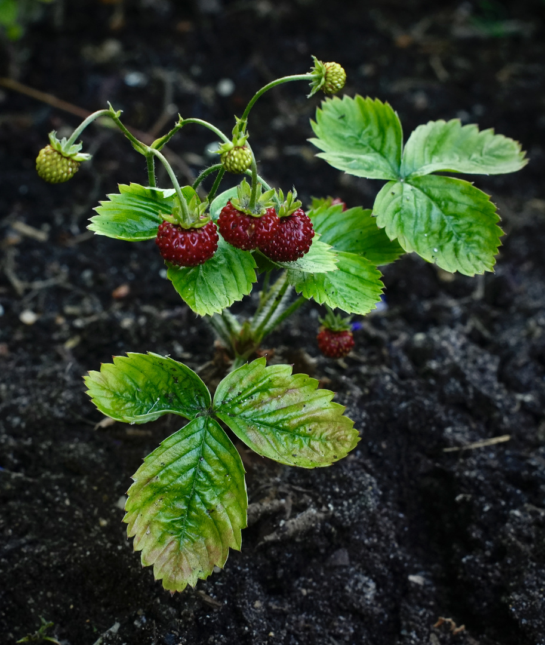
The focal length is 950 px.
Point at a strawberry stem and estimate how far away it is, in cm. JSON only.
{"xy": [176, 187], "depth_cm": 20.3}
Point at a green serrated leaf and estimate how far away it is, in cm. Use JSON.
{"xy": [188, 504], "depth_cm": 21.3}
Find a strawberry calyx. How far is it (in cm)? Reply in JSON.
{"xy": [193, 212], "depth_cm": 20.7}
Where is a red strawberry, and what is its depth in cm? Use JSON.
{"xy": [187, 243], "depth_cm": 20.4}
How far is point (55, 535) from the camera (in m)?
0.247
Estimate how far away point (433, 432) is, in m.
0.274
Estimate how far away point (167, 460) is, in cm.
21.6
